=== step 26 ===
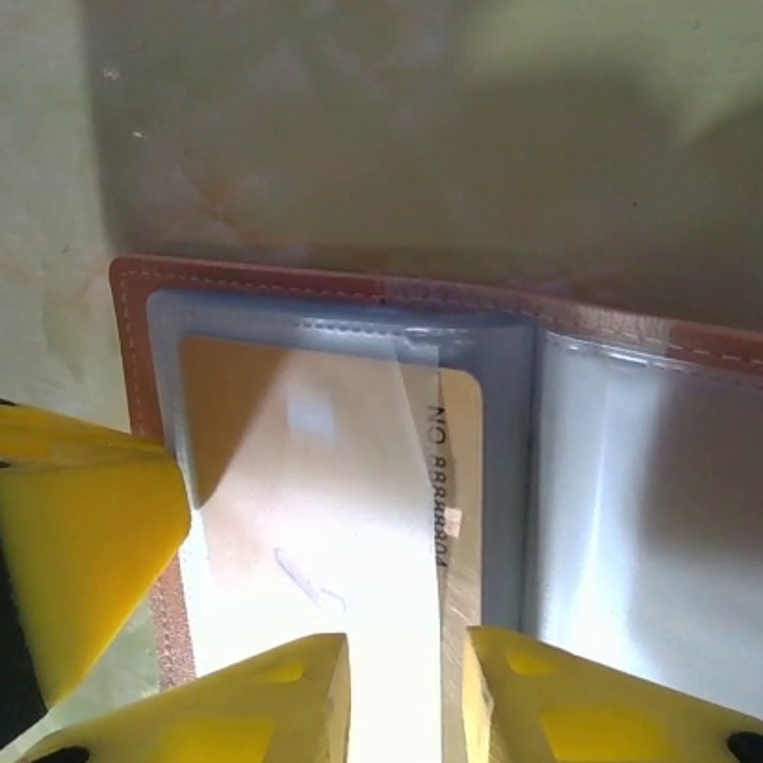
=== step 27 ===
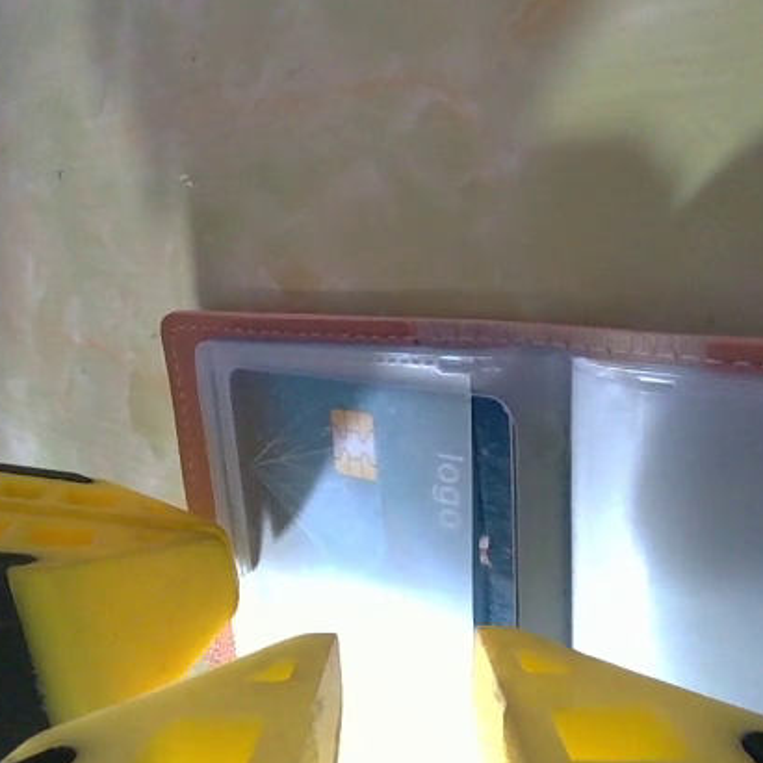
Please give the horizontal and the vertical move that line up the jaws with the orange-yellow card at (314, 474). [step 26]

left: 14 mm, up: 10 mm

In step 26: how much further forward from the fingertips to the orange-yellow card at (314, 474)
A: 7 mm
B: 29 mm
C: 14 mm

B: 29 mm

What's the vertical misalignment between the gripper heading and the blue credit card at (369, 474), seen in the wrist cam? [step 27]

up: 6 mm

